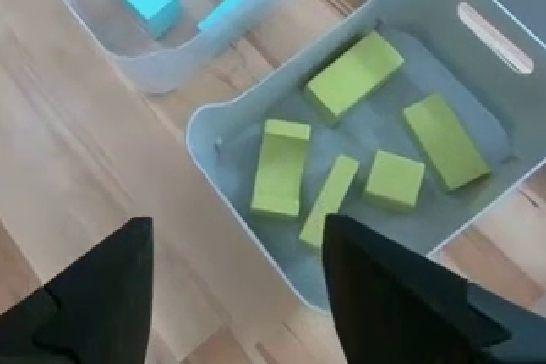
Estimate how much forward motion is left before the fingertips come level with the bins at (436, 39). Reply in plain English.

About 28.0 centimetres along the axis.

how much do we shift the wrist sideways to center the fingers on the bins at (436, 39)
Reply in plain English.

Should be 15.6 centimetres right.

